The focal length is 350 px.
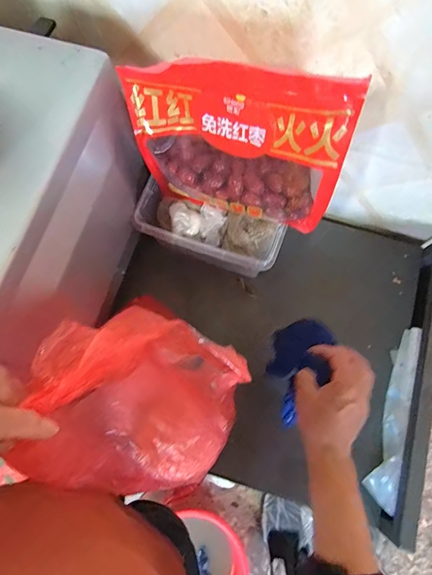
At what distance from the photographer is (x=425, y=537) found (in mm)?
1076

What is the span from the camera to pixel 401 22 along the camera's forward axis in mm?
290

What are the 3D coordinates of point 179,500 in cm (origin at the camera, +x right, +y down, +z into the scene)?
(-11.7, 68.2, 111.3)

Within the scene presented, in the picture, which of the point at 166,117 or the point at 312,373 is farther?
the point at 312,373

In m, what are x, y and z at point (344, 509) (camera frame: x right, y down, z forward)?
(0.119, 0.206, 0.323)

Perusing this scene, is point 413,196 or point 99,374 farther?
point 413,196

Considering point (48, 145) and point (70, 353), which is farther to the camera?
point (48, 145)

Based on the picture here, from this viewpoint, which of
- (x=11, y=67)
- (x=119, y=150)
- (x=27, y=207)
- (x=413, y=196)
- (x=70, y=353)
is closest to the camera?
(x=70, y=353)

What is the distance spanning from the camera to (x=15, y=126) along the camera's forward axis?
308 millimetres

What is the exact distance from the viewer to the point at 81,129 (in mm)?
319

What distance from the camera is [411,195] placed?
19.18 inches

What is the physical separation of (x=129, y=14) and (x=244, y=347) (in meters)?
0.44

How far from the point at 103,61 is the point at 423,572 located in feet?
4.92

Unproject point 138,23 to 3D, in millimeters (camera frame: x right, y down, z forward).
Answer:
(-81, -280, 368)

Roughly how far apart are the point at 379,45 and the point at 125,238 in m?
0.35

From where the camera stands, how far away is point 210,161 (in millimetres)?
416

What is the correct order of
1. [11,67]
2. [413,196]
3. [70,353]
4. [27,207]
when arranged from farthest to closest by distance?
[413,196] > [11,67] > [27,207] > [70,353]

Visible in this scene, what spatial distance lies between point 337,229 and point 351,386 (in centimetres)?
29.0

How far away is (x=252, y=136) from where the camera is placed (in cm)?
34.1

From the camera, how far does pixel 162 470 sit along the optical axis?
43.6cm

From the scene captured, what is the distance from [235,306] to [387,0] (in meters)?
0.39

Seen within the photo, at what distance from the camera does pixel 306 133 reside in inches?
12.58

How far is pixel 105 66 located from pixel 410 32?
0.27 meters
